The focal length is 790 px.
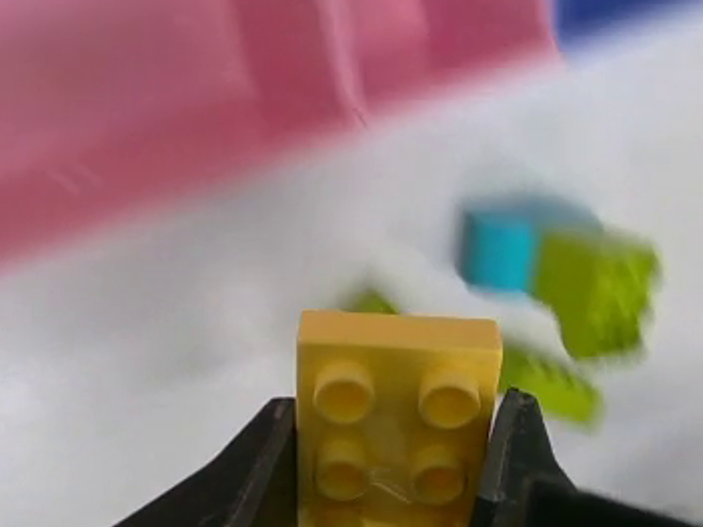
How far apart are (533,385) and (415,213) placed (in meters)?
0.101

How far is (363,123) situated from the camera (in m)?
0.227

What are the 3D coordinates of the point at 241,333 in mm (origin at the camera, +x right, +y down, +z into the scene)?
(-44, 28, 313)

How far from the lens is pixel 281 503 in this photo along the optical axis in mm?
113

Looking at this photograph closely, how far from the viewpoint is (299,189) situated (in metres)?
0.307

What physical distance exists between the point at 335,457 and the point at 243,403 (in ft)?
0.667

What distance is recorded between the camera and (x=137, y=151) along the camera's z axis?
9.59 inches

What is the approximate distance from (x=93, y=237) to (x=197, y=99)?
59 mm

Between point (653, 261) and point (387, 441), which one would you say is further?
point (653, 261)

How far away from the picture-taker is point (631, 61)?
375mm

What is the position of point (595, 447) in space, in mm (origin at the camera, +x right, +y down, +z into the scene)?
(145, 110, 457)

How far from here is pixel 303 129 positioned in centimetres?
22.5

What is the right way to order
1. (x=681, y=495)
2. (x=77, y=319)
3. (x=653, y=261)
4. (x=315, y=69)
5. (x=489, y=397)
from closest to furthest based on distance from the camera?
1. (x=489, y=397)
2. (x=315, y=69)
3. (x=77, y=319)
4. (x=653, y=261)
5. (x=681, y=495)

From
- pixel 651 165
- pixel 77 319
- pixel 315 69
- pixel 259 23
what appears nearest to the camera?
pixel 315 69

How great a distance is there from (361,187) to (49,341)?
0.434 ft

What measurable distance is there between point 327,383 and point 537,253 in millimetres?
217

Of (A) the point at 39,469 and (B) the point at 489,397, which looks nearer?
(B) the point at 489,397

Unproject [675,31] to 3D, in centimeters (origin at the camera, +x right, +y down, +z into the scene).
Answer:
(15.5, -11.1, 38.2)

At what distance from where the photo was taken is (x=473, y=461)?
0.423 feet

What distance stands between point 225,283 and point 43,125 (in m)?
0.087

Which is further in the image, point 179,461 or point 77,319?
point 179,461

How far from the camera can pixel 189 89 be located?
0.273 metres

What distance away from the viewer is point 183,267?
29.3cm
